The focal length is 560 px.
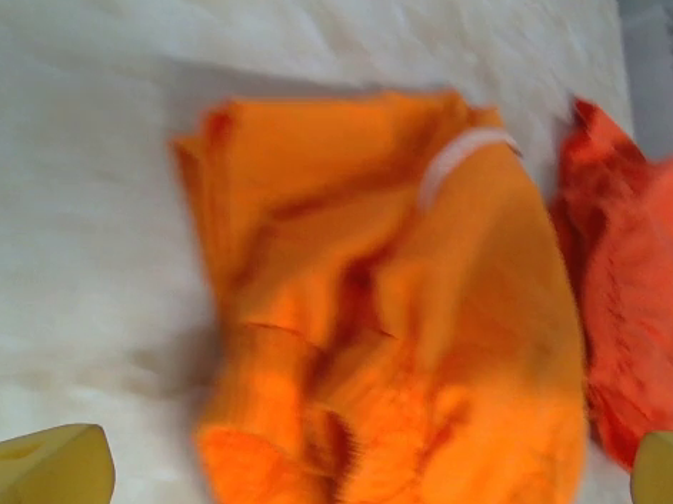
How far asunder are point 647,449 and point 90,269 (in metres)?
0.183

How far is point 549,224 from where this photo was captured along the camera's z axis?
1.008 ft

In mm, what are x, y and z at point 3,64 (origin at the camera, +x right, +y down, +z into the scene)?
(-113, -64, 195)

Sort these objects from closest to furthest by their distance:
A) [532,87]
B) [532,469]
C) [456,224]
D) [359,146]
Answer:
1. [456,224]
2. [359,146]
3. [532,469]
4. [532,87]

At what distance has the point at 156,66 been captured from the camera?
234 millimetres

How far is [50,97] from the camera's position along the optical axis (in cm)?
20.4

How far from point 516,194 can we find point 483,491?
154mm

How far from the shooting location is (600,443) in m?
0.467

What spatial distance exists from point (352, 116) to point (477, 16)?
219 millimetres

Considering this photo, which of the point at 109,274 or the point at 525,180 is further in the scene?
the point at 525,180

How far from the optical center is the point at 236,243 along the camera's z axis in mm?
228

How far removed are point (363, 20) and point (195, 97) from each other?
13.6 centimetres

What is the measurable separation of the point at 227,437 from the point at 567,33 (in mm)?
532

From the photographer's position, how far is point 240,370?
200mm

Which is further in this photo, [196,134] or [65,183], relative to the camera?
[196,134]

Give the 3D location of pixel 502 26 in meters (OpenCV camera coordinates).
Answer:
(0.137, -0.187, 0.456)

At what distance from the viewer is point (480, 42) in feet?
1.400

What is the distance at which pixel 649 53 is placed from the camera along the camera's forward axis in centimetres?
72.0

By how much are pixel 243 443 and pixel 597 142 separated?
0.442 meters

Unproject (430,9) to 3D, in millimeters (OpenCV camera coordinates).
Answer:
(65, -168, 384)

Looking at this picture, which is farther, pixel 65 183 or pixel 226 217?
pixel 226 217

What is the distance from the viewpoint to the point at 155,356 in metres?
0.216

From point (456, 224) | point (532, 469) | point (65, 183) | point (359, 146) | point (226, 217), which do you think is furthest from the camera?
point (532, 469)
